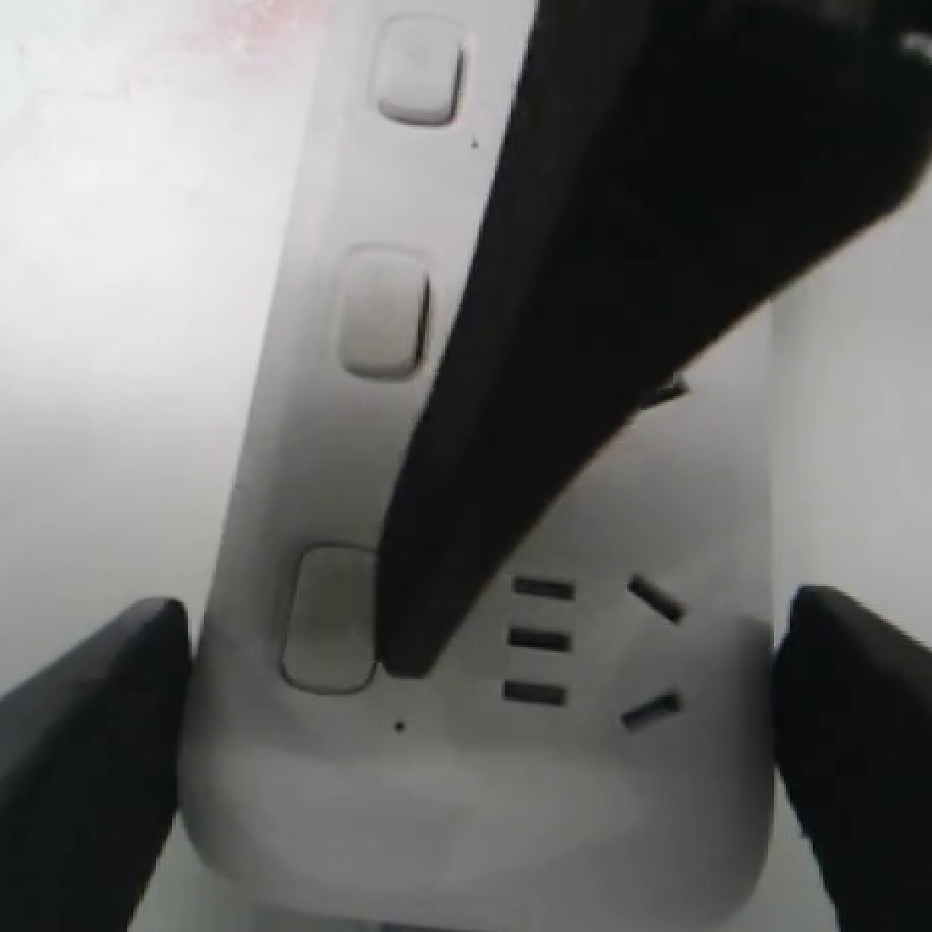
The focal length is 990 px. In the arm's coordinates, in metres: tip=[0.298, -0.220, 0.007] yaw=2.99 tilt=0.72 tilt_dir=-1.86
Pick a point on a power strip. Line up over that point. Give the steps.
Power strip: at (500, 807)
Where the gripper would land: (489, 705)
Offset right in the image: about 0.000 m
Offset up in the image: about -0.012 m
Image right, in the arm's axes = (cos(yaw), sin(yaw)) = (cos(2.99), sin(2.99)) = (-0.989, 0.151)
Image up, in the arm's axes = (-sin(yaw), cos(yaw)) = (-0.151, -0.989)
Move = offset right * image right + offset up * image up = 0.000 * (-0.989, 0.151) + (-0.012) * (-0.151, -0.989) = (0.002, 0.012) m
Target = tip + move = (0.298, -0.220) + (0.002, 0.012) = (0.300, -0.208) m
Length of the move = sqrt(0.002^2 + 0.012^2) = 0.012 m
Lined up before moving (within 0.02 m)? 0.012 < 0.02, so yes
